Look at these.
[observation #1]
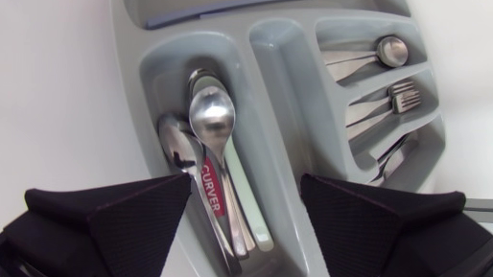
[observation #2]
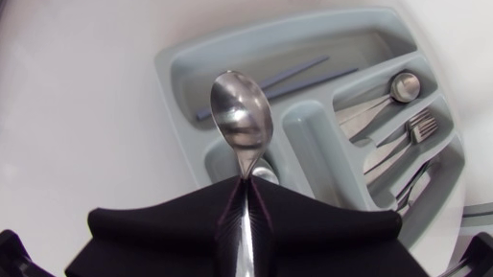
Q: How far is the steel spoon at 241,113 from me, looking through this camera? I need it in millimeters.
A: Looks like 94 millimetres.
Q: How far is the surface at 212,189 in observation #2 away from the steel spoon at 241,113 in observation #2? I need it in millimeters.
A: Best guess: 36 millimetres.
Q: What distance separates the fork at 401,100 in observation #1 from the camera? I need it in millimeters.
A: The fork at 401,100 in observation #1 sits about 237 millimetres away.
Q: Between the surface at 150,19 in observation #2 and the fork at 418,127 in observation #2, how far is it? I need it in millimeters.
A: Close to 391 millimetres.
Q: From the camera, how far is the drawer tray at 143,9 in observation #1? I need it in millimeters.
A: I'd say 130 millimetres.
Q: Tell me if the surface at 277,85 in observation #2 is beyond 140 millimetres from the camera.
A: yes
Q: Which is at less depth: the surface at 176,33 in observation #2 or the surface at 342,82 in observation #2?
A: Looks like the surface at 342,82 in observation #2.
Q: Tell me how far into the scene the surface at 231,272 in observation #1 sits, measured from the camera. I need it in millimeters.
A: It's 145 millimetres away.
